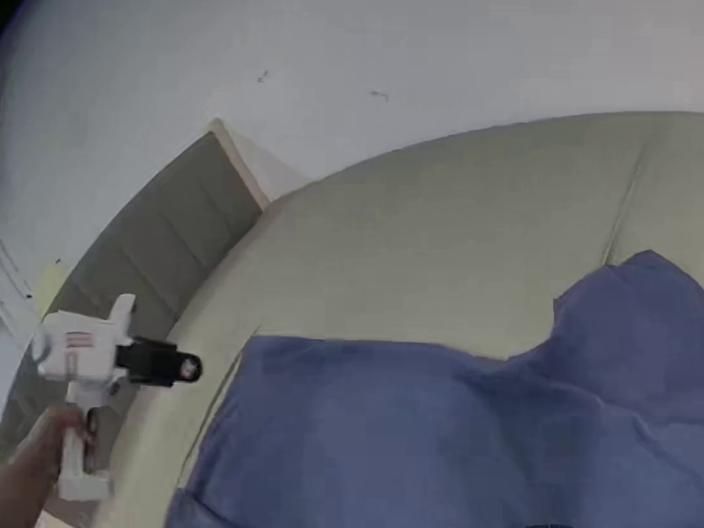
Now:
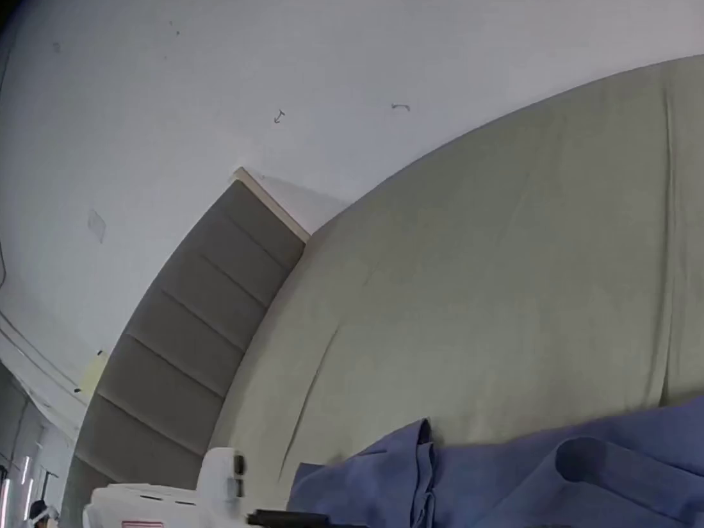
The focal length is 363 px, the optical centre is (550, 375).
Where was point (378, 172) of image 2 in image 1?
[347, 155]
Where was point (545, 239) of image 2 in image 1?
[451, 311]
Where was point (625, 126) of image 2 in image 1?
[587, 181]
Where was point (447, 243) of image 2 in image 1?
[367, 277]
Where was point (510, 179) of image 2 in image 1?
[450, 215]
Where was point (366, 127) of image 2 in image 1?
[343, 107]
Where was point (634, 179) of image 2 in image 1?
[566, 258]
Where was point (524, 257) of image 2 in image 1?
[425, 327]
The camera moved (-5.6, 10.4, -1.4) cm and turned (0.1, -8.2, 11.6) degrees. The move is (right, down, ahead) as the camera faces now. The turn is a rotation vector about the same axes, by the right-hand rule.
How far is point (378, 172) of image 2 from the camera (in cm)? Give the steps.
Same point in image 1: (347, 155)
Lens distortion: too large to triangulate
Depth: about 90.5 cm
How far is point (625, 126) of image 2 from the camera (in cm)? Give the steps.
Same point in image 1: (587, 181)
Lens distortion: too large to triangulate
Depth: about 48.1 cm
